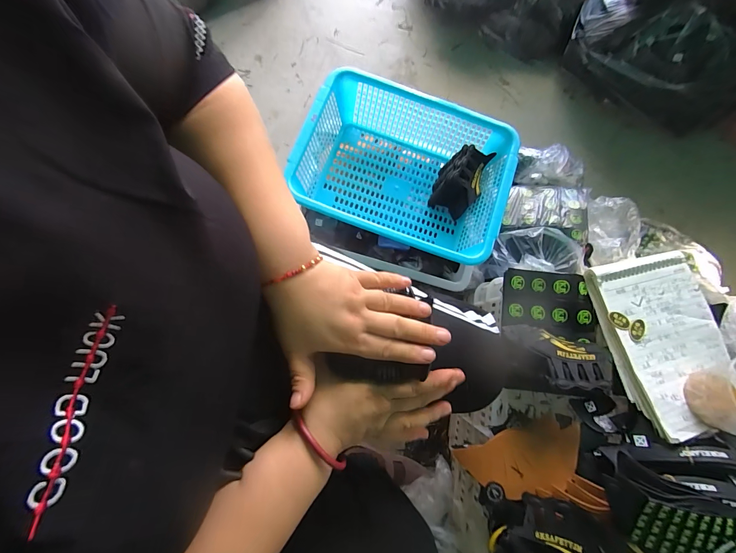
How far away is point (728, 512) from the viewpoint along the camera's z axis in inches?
16.13

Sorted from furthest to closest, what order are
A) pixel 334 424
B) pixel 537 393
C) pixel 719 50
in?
pixel 719 50, pixel 537 393, pixel 334 424

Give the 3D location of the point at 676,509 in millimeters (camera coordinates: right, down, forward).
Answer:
(377, 283, 405)

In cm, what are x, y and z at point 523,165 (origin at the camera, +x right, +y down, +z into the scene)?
(36.9, -26.3, 78.7)

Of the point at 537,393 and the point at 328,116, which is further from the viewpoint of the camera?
the point at 328,116

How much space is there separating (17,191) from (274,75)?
98.1 cm

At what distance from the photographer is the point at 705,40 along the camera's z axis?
71.7 cm

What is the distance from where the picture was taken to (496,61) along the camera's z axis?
0.925m

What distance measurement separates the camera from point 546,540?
458 mm

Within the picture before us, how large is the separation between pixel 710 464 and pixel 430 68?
3.447 ft

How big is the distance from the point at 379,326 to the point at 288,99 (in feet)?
2.878

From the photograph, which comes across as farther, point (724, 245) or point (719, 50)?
point (724, 245)

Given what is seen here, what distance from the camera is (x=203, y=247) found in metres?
0.194

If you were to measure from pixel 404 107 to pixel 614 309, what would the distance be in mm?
513

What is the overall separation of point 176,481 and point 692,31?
1167 mm

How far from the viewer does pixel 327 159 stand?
0.686 m

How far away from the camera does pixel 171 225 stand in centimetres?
17.9

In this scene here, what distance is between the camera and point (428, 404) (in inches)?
12.81

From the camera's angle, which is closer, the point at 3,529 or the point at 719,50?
the point at 3,529

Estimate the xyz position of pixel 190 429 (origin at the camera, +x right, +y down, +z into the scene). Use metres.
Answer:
(-0.108, 0.093, 0.202)

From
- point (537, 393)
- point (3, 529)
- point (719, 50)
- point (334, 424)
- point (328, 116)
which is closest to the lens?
point (3, 529)

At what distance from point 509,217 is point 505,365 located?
39.2 cm

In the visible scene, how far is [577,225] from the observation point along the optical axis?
2.354 ft
